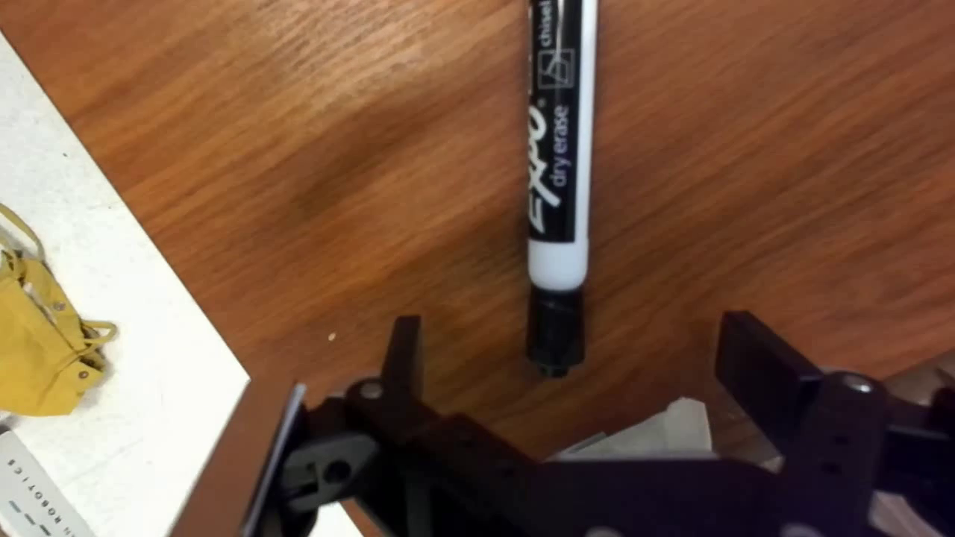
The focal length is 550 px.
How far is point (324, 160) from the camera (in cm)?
16.3
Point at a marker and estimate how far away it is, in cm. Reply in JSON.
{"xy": [559, 187], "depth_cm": 14.5}
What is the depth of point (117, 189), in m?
0.170
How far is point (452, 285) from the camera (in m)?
0.171
